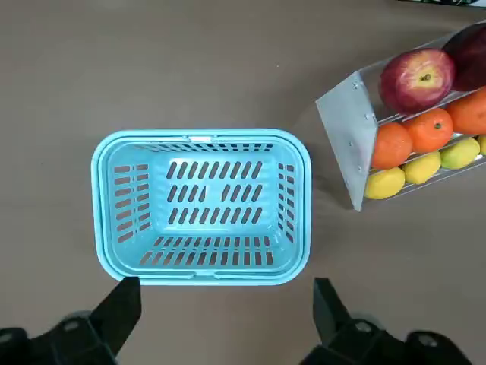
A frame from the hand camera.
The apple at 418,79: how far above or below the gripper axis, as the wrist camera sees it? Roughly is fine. Seen from the wrist camera, the apple at 418,79 sits off the gripper axis vertically, at 15 cm up.
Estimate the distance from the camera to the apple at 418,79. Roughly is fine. The z-distance from the camera to the apple at 418,79 is 34 cm.
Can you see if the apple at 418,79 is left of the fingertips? No
